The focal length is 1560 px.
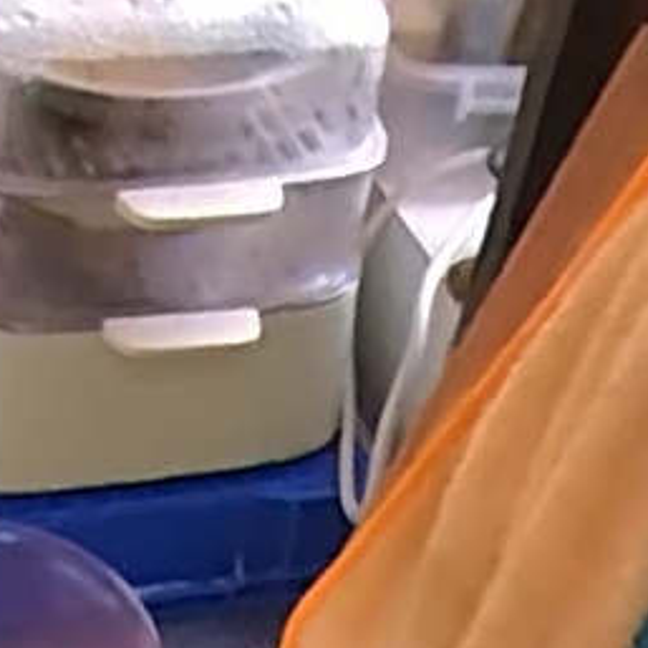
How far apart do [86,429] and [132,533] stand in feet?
0.241

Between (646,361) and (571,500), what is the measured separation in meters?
0.049

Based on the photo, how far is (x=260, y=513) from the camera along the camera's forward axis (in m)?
0.860

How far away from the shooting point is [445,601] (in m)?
0.597

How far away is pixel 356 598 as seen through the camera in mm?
633

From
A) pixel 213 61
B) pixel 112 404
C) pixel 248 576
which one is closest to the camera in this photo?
pixel 213 61

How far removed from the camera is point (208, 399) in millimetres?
797

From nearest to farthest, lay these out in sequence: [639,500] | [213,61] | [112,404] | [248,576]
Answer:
[639,500], [213,61], [112,404], [248,576]

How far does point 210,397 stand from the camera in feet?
2.610

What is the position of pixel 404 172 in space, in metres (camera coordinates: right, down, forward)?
(0.045, -0.086, 0.893)

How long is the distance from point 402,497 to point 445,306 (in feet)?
0.470

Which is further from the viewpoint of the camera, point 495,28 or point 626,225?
point 495,28

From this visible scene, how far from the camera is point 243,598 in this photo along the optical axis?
890 millimetres

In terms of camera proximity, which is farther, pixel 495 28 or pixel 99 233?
pixel 495 28

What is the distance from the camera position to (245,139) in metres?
0.735

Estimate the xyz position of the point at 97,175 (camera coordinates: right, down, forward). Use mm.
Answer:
(-106, -70, 726)

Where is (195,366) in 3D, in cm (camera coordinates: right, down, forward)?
(-6.4, 2.1, 77.5)

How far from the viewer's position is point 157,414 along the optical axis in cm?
79.5

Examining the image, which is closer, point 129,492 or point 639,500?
point 639,500

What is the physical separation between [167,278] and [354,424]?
0.495 ft

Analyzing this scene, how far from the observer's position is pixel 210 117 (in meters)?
0.708

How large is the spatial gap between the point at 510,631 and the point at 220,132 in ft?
0.998

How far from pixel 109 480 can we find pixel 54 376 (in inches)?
3.16
